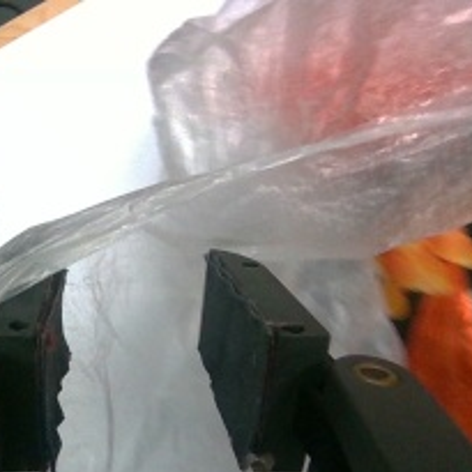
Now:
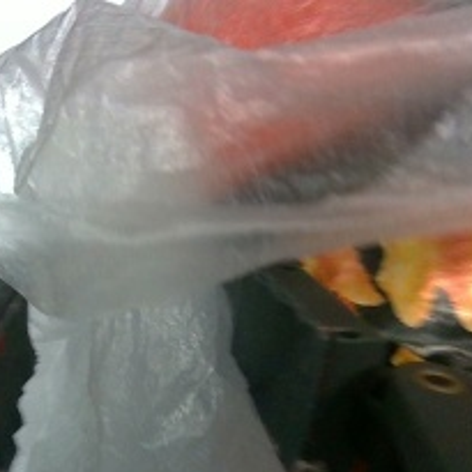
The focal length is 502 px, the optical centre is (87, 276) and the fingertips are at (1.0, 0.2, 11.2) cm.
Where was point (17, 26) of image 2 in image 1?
[97, 56]
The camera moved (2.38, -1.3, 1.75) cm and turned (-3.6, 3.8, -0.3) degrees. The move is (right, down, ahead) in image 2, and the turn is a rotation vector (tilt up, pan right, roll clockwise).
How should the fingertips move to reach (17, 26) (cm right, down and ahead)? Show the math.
Same point in image 1: (97, 56)
Lens distortion: small
Without the rotation = (97, 56) rotated by (3.6, -3.8, 0.3) degrees = (65, 17)
Parallax in x = 65 - 17 = 48 px
Pixels from centre = 65 - 87 = -22 px
Depth = (focal length · move right - pixels from centre · move ahead) / parallax = (502 · 2.38 - (-22) · 1.75) / 48 = (1194.76 - (-38.5)) / 48 = 1233.26 / 48 = 25.7 cm
Right of the camera ≈ -3.6 cm
Down from the camera ≈ -13.0 cm
Offset = (right, down, depth) - fingertips = (-3.6, -13.0, 25.7) - (1.0, 0.2, 11.2) = (-4.6, -13.2, 14.5) cm
Would closing now pinch that exact spot? no
